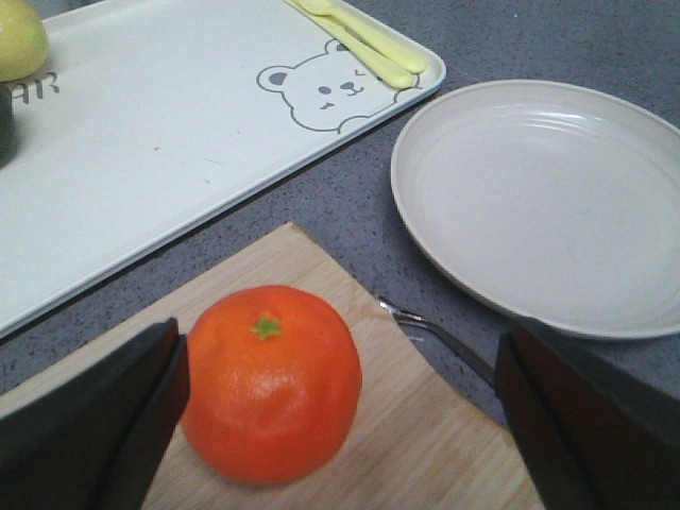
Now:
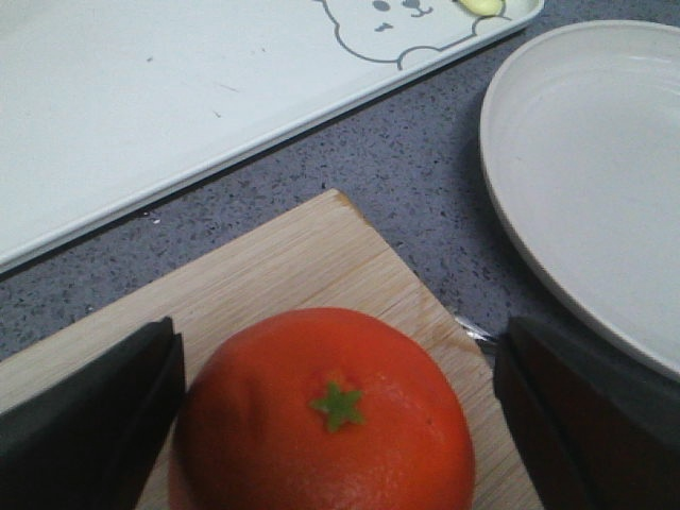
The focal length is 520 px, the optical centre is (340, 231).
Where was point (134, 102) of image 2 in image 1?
[146, 180]
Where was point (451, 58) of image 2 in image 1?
[376, 122]
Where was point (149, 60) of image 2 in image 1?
[156, 149]
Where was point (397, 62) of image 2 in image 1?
[337, 129]
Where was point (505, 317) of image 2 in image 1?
[419, 299]
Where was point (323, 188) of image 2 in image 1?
[284, 223]
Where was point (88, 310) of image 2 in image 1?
[124, 320]
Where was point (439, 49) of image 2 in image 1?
[368, 116]
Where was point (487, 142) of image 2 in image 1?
[395, 178]
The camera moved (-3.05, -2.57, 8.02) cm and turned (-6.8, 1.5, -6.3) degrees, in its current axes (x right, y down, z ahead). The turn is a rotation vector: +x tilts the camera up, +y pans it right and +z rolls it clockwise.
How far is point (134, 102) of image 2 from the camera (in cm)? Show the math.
Match in image 1: (146, 180)
Lens distortion: small
Without the rotation = (146, 180) rotated by (6.8, -1.5, 6.3) degrees = (136, 93)
Shift in y = 93 - 102 = -9 px, too small to triangulate
Estimated depth ≈ 23.5 cm
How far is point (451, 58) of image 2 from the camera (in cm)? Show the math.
Match in image 1: (376, 122)
Lens distortion: small
Without the rotation = (376, 122) rotated by (6.8, -1.5, 6.3) degrees = (379, 60)
Shift in x = 379 - 451 = -72 px
Pixels from centre = 379 - 340 = 39 px
Depth = (focal length * move right - pixels from centre * move ahead) / shift = (520 * (-3.05) - 39 * 8.02) / (-72) = (-1586 - 312.78) / (-72) = -1898.78 / (-72) = 26.4 cm
